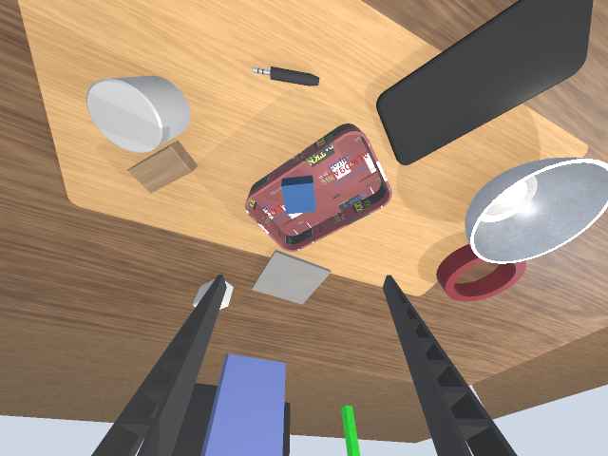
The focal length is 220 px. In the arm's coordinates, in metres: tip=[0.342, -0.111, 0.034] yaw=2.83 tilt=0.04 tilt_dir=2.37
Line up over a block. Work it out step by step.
Block: pixel (298, 194)
Where the gripper would land: (301, 206)
Error right in the picture ≈ -0.003 m
Error up in the picture ≈ 0.015 m
Picture right, in the arm's axes = (cos(yaw), sin(yaw)) = (cos(2.83), sin(2.83)) = (-0.952, 0.307)
Picture up, in the arm's axes = (-sin(yaw), cos(yaw)) = (-0.307, -0.952)
Move = error right × picture right + error up × picture up = -0.003 × (-0.952, 0.307) + 0.015 × (-0.307, -0.952) = (-0.002, -0.015) m
New position = tip + move = (0.342, -0.111) + (-0.002, -0.015) = (0.340, -0.126) m
Length of the move = √((-0.002)² + (-0.015)²) = 0.015 m
Already lined up (within 0.02 m)? 0.015 < 0.02, so yes
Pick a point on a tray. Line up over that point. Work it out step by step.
Tray: pixel (334, 184)
Where the gripper would land: (301, 206)
Error right in the picture ≈ 0.035 m
Error up in the picture ≈ 0.015 m
Picture right, in the arm's axes = (cos(yaw), sin(yaw)) = (cos(2.83), sin(2.83)) = (-0.952, 0.307)
Picture up, in the arm's axes = (-sin(yaw), cos(yaw)) = (-0.307, -0.952)
Move = error right × picture right + error up × picture up = 0.035 × (-0.952, 0.307) + 0.015 × (-0.307, -0.952) = (-0.038, -0.004) m
New position = tip + move = (0.342, -0.111) + (-0.038, -0.004) = (0.304, -0.115) m
Length of the move = √((-0.038)² + (-0.004)²) = 0.038 m
Already lined up (within 0.02 m)? 0.038 ≥ 0.02, so no
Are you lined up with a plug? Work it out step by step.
Plug: pixel (289, 76)
Where the gripper would land: (301, 206)
Error right in the picture ≈ -0.008 m
Error up in the picture ≈ 0.109 m
Picture right, in the arm's axes = (cos(yaw), sin(yaw)) = (cos(2.83), sin(2.83)) = (-0.952, 0.307)
Picture up, in the arm's axes = (-sin(yaw), cos(yaw)) = (-0.307, -0.952)
Move = error right × picture right + error up × picture up = -0.008 × (-0.952, 0.307) + 0.109 × (-0.307, -0.952) = (-0.026, -0.106) m
New position = tip + move = (0.342, -0.111) + (-0.026, -0.106) = (0.316, -0.217) m
Length of the move = √((-0.026)² + (-0.106)²) = 0.109 m
Lined up (within 0.02 m)? 0.109 ≥ 0.02, so no
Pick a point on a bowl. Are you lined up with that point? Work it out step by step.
Bowl: pixel (536, 208)
Where the gripper would land: (301, 206)
Error right in the picture ≈ 0.262 m
Error up in the picture ≈ -0.013 m
Picture right, in the arm's axes = (cos(yaw), sin(yaw)) = (cos(2.83), sin(2.83)) = (-0.952, 0.307)
Picture up, in the arm's axes = (-sin(yaw), cos(yaw)) = (-0.307, -0.952)
Move = error right × picture right + error up × picture up = 0.262 × (-0.952, 0.307) + (-0.013) × (-0.307, -0.952) = (-0.245, 0.093) m
New position = tip + move = (0.342, -0.111) + (-0.245, 0.093) = (0.097, -0.018) m
Length of the move = √((-0.245)² + 0.093²) = 0.262 m
Lined up (within 0.02 m)? 0.262 ≥ 0.02, so no
